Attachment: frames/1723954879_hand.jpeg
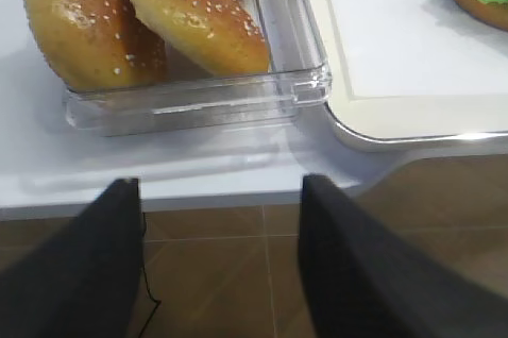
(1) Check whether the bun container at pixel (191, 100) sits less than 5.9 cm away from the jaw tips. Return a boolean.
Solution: false
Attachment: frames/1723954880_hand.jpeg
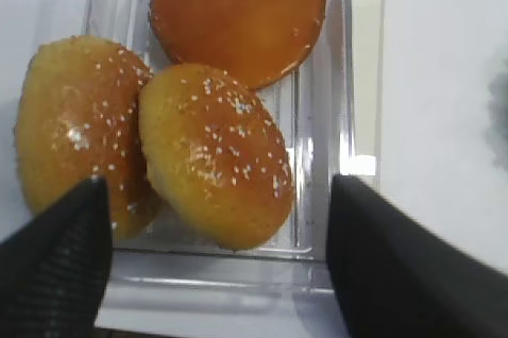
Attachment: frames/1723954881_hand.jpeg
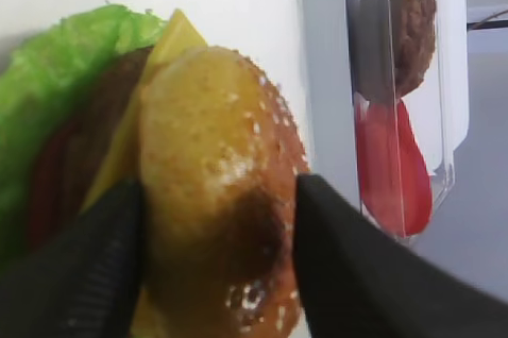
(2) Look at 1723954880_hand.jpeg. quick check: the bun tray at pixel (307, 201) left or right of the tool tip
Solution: right
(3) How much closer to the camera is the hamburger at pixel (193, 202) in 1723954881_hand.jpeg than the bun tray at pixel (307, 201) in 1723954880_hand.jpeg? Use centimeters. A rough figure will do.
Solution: 18
